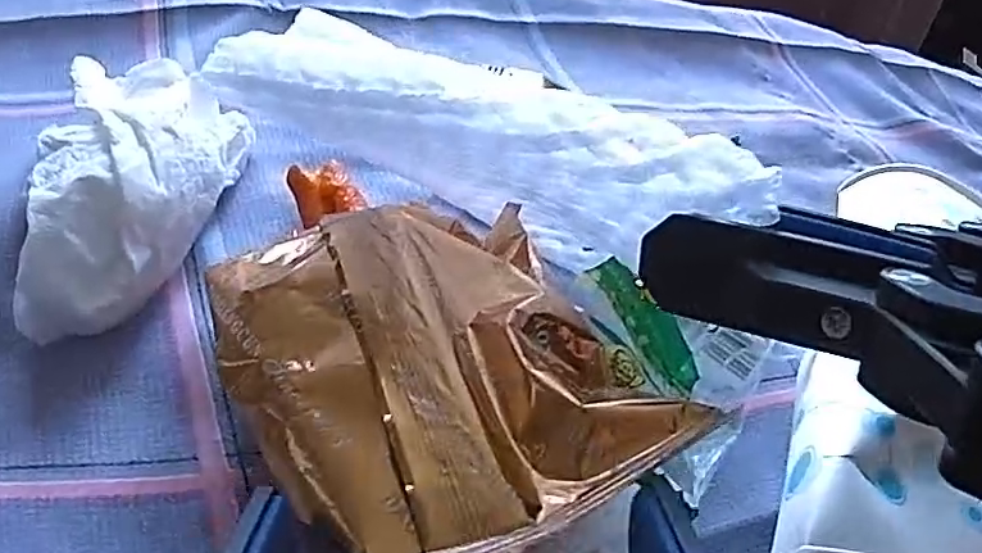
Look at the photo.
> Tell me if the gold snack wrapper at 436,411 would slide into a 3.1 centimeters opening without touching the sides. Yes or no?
no
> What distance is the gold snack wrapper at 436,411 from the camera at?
126 millimeters
